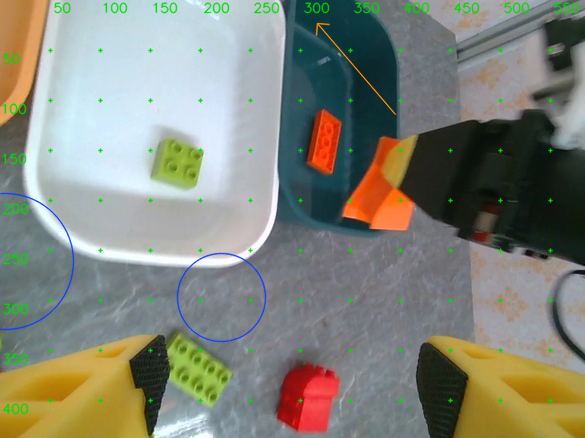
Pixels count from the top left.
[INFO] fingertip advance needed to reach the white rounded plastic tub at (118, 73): 0.226 meters.
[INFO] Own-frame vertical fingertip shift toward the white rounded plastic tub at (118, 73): Up.
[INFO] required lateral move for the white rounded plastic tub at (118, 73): Left.
